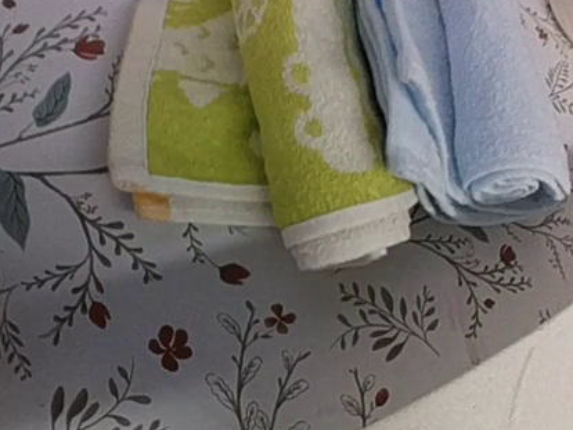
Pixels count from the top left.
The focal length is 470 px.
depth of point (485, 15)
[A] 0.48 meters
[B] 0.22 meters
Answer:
B
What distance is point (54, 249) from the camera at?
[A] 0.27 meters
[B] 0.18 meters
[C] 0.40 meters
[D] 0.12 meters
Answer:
B
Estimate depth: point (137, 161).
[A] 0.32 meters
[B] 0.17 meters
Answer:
B
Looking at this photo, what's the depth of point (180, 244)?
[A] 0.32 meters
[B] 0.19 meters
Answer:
B
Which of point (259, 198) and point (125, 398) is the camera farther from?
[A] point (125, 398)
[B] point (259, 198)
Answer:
B
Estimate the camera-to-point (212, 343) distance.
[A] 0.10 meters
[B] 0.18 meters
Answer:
B
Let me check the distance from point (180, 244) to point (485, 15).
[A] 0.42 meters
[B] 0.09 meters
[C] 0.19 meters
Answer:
C
